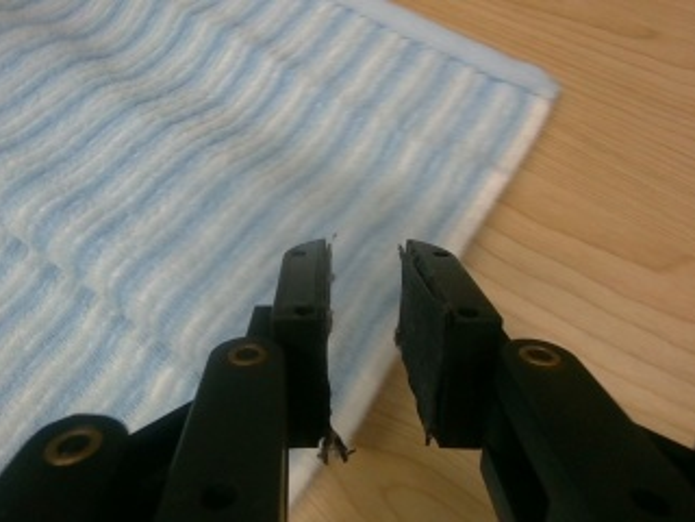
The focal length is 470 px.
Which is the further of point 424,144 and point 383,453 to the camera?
point 424,144

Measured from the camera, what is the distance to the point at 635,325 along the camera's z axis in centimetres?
17.3

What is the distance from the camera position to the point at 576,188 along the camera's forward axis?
0.628 feet

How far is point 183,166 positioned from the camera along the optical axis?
18.6cm

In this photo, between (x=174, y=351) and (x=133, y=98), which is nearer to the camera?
(x=174, y=351)

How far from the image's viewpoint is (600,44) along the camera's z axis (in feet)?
0.71

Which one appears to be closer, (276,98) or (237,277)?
(237,277)

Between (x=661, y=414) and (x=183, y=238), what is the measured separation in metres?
0.18

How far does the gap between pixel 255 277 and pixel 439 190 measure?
0.08 meters

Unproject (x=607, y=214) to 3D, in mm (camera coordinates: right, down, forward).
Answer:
(100, -18, 188)

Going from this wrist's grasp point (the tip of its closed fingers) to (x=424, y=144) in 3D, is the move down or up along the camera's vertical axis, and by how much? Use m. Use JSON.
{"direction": "up", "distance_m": 0.056}

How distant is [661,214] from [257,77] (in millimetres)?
173

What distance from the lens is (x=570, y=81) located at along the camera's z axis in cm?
21.0

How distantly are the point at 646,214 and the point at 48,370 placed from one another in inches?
8.98

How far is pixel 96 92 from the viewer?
7.84 inches

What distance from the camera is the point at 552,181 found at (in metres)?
0.19

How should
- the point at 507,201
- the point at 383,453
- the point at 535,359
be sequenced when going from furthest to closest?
the point at 507,201 → the point at 383,453 → the point at 535,359

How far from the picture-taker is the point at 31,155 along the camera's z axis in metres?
0.19

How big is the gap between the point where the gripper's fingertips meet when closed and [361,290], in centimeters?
5.9

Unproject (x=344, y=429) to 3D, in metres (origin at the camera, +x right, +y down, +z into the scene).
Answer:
(-0.001, 0.056, 0.156)

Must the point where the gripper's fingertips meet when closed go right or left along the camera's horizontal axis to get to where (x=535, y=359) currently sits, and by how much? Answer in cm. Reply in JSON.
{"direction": "right", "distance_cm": 2.7}

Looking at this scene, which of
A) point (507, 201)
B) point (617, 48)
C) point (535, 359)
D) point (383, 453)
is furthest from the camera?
point (617, 48)

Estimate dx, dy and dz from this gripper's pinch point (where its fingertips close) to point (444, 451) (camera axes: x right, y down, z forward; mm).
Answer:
(29, 53, 42)

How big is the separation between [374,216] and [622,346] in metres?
0.10

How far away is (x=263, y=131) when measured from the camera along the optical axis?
0.20 meters

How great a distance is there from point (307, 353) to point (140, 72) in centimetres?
18.4

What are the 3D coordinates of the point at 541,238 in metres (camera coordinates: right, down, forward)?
(0.073, -0.009, 0.183)
